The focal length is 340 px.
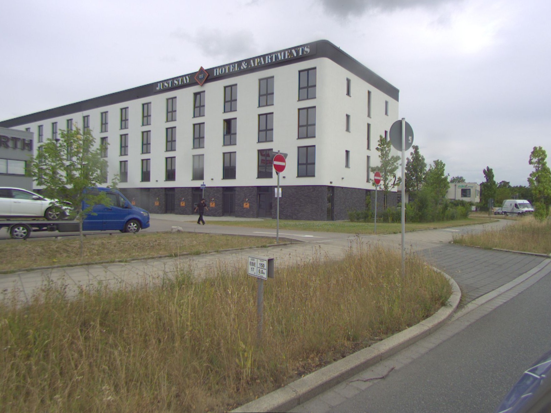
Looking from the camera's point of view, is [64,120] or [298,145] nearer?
[298,145]

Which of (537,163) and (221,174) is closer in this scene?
(537,163)

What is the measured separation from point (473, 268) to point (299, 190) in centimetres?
2165

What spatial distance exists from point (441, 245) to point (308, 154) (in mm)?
18482

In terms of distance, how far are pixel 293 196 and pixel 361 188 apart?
25.2 ft

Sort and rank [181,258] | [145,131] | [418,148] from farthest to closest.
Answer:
[145,131] → [418,148] → [181,258]

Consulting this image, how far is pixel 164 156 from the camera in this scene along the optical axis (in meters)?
37.5

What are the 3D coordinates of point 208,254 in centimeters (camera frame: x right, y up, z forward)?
(-166, -115, 842)

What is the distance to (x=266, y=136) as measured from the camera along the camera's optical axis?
31225 mm

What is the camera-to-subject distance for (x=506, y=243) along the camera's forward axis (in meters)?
11.7

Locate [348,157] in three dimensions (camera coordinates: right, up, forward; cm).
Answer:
(667, 429, 3161)

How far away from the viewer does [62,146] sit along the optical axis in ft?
36.4

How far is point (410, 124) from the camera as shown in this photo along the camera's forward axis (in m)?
6.86

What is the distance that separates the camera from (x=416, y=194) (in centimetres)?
3156

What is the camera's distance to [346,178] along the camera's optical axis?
102 ft

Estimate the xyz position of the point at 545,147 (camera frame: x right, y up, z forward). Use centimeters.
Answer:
(2029, 427, 2659)

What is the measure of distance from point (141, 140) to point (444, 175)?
1336 inches

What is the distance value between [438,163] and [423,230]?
22793 mm

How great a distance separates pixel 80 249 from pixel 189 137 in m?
23.9

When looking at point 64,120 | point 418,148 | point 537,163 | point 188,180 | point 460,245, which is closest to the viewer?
point 460,245

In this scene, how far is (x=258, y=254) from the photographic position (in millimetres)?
8706

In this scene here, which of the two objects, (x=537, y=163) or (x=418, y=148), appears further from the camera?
(x=418, y=148)

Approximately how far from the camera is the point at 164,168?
123ft
